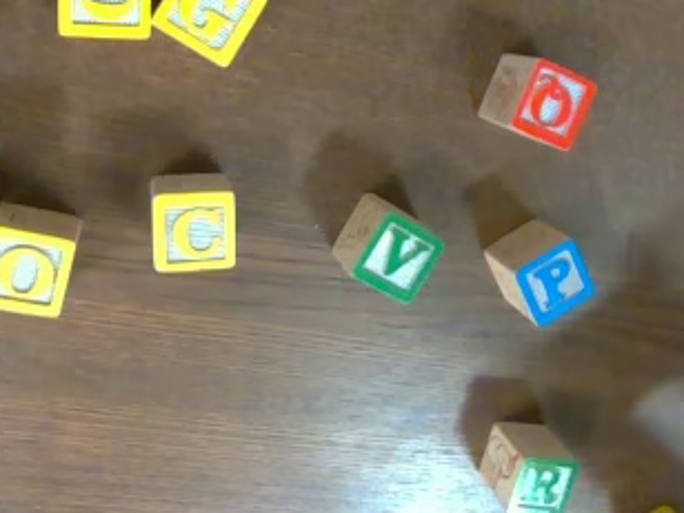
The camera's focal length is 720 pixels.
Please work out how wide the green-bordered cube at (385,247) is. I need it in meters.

roughly 0.041 meters

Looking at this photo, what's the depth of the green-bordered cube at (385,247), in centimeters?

roughly 28.7 centimeters

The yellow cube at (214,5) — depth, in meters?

roughly 0.252 meters

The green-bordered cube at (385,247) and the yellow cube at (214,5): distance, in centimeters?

roughly 11.4 centimeters

